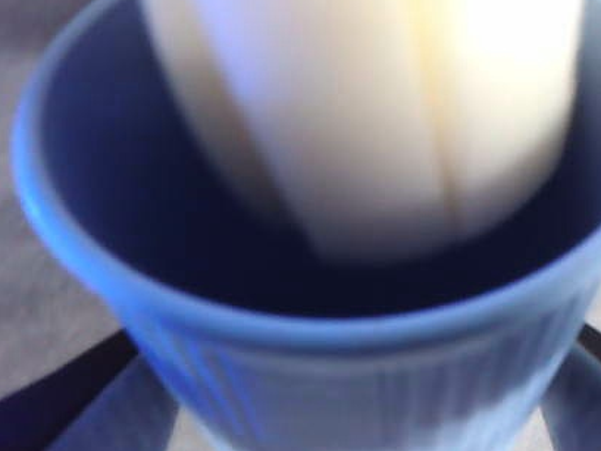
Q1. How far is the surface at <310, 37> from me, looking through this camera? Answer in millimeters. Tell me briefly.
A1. Close to 96 mm.

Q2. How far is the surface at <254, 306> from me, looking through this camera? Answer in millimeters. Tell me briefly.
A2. Maybe 135 mm.

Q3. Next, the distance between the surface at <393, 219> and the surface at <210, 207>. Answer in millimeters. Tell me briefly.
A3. roughly 32 mm

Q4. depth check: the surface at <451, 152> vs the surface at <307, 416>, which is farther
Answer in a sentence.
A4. The more distant is the surface at <451, 152>.

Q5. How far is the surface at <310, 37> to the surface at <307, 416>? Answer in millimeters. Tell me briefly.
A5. Approximately 54 mm.

